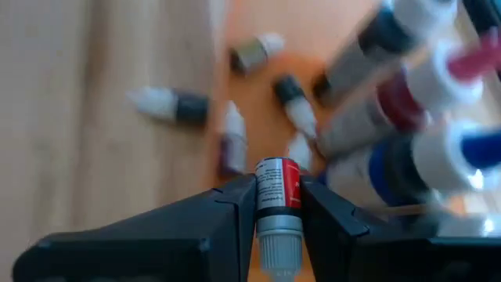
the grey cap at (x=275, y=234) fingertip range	26 millimeters.
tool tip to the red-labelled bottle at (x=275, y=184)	16 millimeters.
